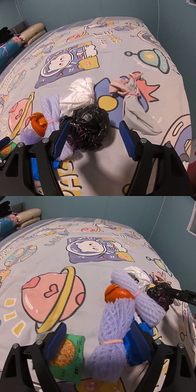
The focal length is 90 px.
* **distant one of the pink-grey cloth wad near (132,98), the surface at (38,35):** The surface at (38,35).
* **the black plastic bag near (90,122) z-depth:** 0.123 m.
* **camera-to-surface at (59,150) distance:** 0.073 m.
